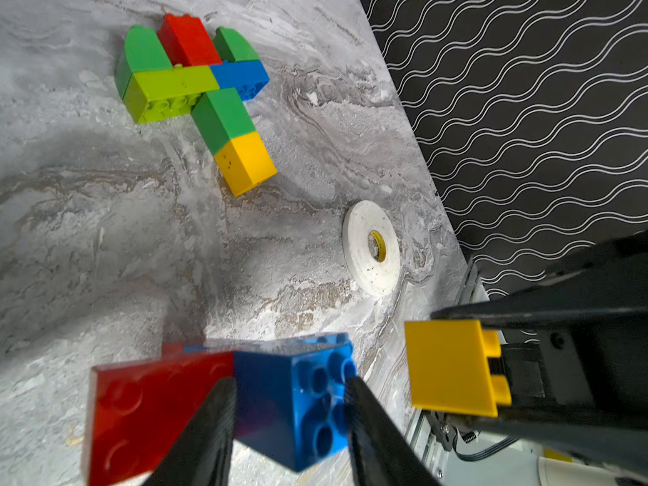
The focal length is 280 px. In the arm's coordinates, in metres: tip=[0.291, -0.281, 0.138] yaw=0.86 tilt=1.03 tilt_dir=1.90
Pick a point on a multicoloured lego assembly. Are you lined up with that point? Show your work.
Multicoloured lego assembly: at (181, 73)
Where the gripper would land if lowered straight down: (293, 394)
Error right in the image ~ -0.033 m
Error up in the image ~ 0.193 m
Image right, in the arm's axes = (cos(yaw), sin(yaw)) = (cos(0.86), sin(0.86)) = (0.652, 0.758)
Image up, in the arm's axes = (-sin(yaw), cos(yaw)) = (-0.758, 0.652)
Move = error right * image right + error up * image up = -0.033 * (0.652, 0.758) + 0.193 * (-0.758, 0.652) = (-0.168, 0.101) m
Goal = tip + move = (0.291, -0.281) + (-0.168, 0.101) = (0.123, -0.180) m
Length of the move = sqrt((-0.168)**2 + 0.101**2) = 0.196 m
Lined up (within 0.02 m)? 0.196 >= 0.02, so no
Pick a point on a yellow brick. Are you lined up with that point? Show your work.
Yellow brick: at (245, 163)
Where the gripper would land if lowered straight down: (293, 394)
Error right in the image ~ 0.027 m (measured in the arm's xy plane; from this camera angle, the point appears left of the landing spot)
Error up in the image ~ 0.148 m
Image right, in the arm's axes = (cos(yaw), sin(yaw)) = (cos(0.86), sin(0.86)) = (0.652, 0.758)
Image up, in the arm's axes = (-sin(yaw), cos(yaw)) = (-0.758, 0.652)
Move = error right * image right + error up * image up = 0.027 * (0.652, 0.758) + 0.148 * (-0.758, 0.652) = (-0.095, 0.117) m
Goal = tip + move = (0.291, -0.281) + (-0.095, 0.117) = (0.196, -0.164) m
Length of the move = sqrt((-0.095)**2 + 0.117**2) = 0.151 m
Lined up (within 0.02 m)? 0.151 >= 0.02, so no
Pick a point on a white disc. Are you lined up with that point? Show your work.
White disc: at (367, 222)
Where the gripper would land if lowered straight down: (293, 394)
Error right in the image ~ 0.227 m
Error up in the image ~ 0.161 m
Image right, in the arm's axes = (cos(yaw), sin(yaw)) = (cos(0.86), sin(0.86)) = (0.652, 0.758)
Image up, in the arm's axes = (-sin(yaw), cos(yaw)) = (-0.758, 0.652)
Move = error right * image right + error up * image up = 0.227 * (0.652, 0.758) + 0.161 * (-0.758, 0.652) = (0.026, 0.277) m
Goal = tip + move = (0.291, -0.281) + (0.026, 0.277) = (0.317, -0.004) m
Length of the move = sqrt(0.026**2 + 0.277**2) = 0.278 m
Lined up (within 0.02 m)? 0.278 >= 0.02, so no
